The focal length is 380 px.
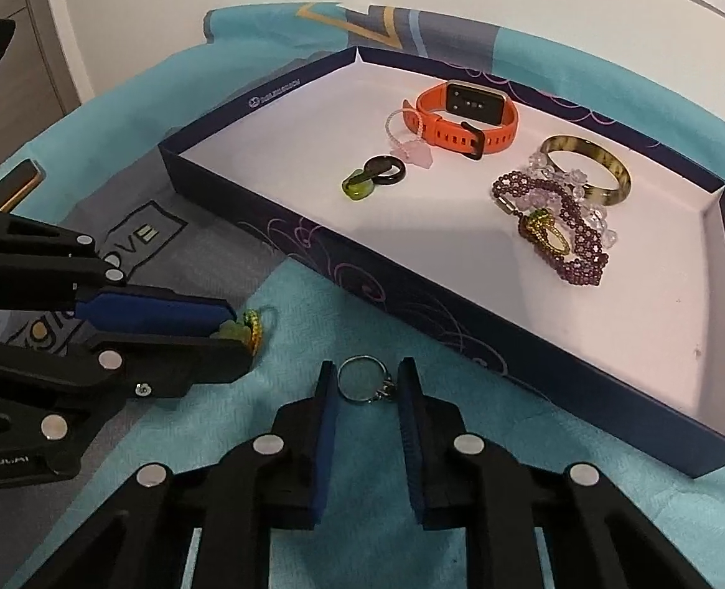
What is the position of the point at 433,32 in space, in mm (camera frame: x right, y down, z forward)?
(68, -251, 301)

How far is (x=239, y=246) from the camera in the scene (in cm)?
17.2

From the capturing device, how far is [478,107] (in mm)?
225

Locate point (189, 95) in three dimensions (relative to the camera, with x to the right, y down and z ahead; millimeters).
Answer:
(-164, -186, 298)

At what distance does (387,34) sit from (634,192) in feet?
0.950

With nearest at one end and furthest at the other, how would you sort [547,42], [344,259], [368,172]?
1. [344,259]
2. [368,172]
3. [547,42]

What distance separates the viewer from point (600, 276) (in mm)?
139

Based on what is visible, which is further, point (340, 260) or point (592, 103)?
point (592, 103)

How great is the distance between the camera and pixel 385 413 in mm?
123

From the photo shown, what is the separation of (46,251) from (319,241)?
111mm

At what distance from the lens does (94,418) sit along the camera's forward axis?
0.257 ft

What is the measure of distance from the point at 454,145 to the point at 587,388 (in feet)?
0.508

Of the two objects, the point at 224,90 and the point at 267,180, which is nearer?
the point at 267,180

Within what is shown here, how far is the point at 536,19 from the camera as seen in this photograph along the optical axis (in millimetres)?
250

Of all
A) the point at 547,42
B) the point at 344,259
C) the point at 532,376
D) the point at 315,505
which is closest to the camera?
the point at 315,505

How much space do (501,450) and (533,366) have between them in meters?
0.044

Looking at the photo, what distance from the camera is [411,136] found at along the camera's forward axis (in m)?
0.221

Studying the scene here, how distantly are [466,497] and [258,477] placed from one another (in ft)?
0.137

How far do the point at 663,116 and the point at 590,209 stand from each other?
19.0 cm

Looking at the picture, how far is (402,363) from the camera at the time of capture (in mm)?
121

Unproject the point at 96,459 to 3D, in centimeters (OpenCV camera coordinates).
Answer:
(-10.2, 6.5, 11.0)

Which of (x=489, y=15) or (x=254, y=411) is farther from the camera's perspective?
(x=489, y=15)

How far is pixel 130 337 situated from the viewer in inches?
3.93
